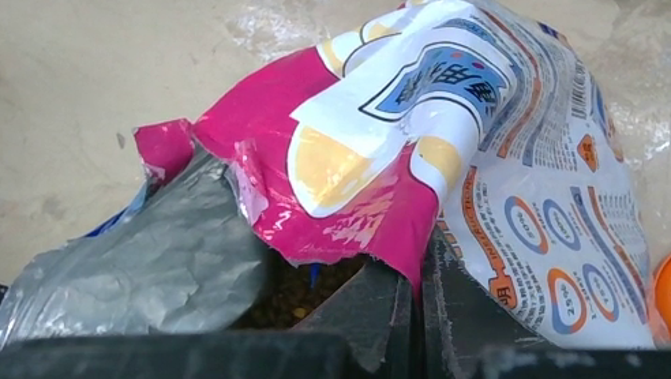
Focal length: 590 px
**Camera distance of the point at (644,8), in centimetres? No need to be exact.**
It's 43 centimetres away.

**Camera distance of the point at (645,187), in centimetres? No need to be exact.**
It's 41 centimetres away.

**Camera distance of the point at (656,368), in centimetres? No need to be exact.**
It's 3 centimetres away.

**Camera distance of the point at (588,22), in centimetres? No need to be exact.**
It's 44 centimetres away.

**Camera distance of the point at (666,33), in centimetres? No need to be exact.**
It's 42 centimetres away.

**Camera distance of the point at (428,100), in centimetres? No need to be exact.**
It's 15 centimetres away.

